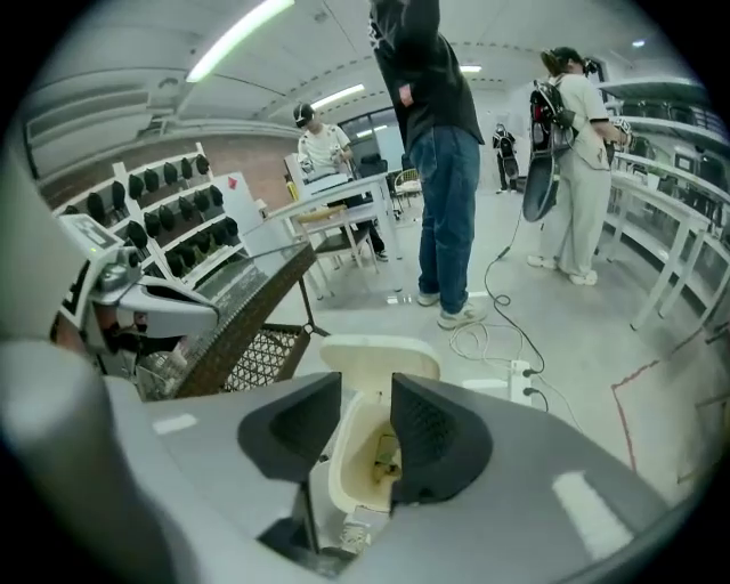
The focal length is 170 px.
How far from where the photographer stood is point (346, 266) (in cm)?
188.4

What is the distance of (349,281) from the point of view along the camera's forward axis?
1618 mm

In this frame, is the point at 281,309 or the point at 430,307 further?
the point at 281,309

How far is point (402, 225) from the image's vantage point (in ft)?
8.321

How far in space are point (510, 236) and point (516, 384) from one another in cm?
167.4

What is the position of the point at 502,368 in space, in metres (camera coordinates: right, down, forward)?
(0.624, 0.359, 0.641)

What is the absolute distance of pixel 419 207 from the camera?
3.184 meters

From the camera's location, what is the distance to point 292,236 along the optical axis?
119.6cm

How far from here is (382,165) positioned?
258.9 centimetres

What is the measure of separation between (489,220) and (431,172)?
6.928 ft

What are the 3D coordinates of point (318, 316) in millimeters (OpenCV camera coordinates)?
(-387, 197, 1327)

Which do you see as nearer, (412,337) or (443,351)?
(443,351)

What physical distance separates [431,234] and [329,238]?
0.906 m

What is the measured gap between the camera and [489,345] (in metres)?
0.754

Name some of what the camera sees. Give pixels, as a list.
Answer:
- trash (390,462)

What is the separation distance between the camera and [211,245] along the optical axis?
4.965 ft

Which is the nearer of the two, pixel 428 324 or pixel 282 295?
pixel 282 295

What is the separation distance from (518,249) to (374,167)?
8.227ft
